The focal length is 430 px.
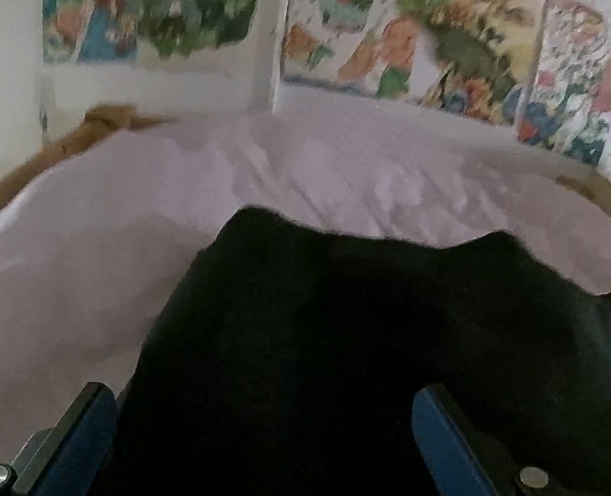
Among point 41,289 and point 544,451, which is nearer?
point 544,451

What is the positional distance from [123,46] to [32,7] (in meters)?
0.260

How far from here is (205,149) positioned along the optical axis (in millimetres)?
600

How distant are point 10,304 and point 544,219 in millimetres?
788

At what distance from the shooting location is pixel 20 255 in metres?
0.332

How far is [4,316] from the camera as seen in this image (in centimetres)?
26.8

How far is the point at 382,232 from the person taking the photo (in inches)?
23.73

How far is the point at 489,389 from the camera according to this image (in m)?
0.220

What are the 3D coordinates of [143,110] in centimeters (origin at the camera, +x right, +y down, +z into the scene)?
(-34.3, -30.4, 83.8)

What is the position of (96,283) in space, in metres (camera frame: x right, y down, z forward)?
(-0.175, 0.028, 0.325)

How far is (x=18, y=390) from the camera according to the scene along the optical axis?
228 millimetres

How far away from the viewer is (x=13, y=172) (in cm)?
54.6

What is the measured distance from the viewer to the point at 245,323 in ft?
0.842

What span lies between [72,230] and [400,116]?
68.6 centimetres

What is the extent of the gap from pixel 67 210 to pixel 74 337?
0.195 metres

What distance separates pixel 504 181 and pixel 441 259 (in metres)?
0.546

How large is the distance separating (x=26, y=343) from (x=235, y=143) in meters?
0.450

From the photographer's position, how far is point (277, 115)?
0.763 m

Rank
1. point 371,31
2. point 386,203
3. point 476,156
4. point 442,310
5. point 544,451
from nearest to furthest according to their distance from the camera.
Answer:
point 544,451
point 442,310
point 386,203
point 371,31
point 476,156

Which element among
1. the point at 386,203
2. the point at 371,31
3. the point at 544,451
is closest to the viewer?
the point at 544,451

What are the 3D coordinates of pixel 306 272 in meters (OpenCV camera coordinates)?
(0.001, 0.017, 0.306)

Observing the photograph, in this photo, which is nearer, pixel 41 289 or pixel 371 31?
pixel 41 289

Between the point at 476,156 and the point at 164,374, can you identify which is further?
the point at 476,156
